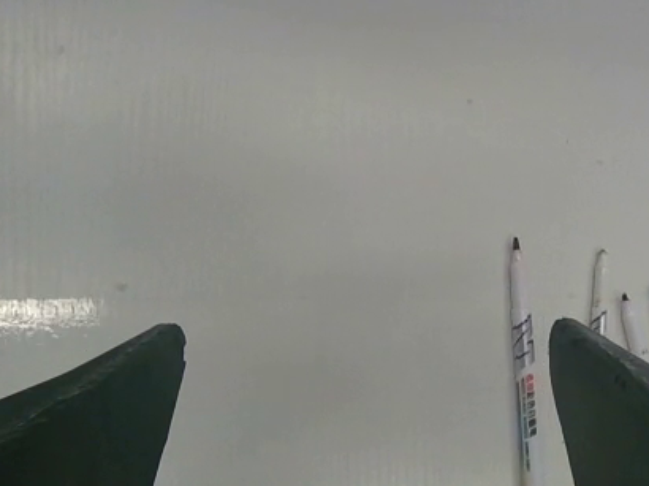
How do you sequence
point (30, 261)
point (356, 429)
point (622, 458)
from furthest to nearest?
point (356, 429) → point (30, 261) → point (622, 458)

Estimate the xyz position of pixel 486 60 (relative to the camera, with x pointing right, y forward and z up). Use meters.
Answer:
(0.084, 0.310, 0.095)

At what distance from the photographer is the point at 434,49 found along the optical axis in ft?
0.996

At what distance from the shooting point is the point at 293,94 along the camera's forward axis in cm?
28.5

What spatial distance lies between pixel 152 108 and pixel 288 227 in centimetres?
7.6

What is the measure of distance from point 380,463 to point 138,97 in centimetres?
19.1

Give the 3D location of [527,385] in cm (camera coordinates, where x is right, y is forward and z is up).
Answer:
(10.1, 29.7, -7.1)

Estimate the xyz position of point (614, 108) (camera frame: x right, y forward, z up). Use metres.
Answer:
(0.163, 0.327, 0.076)

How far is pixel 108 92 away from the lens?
266 mm

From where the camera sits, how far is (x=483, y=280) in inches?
11.72

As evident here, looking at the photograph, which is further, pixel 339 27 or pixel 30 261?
pixel 339 27

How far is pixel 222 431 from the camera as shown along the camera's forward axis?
26.4cm

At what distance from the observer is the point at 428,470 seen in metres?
0.282

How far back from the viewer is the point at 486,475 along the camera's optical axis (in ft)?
0.945

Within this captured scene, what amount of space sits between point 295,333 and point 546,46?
0.202 meters

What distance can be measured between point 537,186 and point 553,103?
0.156ft

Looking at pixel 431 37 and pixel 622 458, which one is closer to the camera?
pixel 622 458

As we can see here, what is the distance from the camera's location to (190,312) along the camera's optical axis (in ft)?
0.871

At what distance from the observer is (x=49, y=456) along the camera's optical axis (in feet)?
0.314

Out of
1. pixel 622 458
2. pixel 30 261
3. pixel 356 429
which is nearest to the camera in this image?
pixel 622 458

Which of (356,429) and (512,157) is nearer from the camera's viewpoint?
(356,429)

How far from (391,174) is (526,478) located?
161 mm

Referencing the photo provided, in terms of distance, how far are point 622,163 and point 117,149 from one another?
0.257 meters
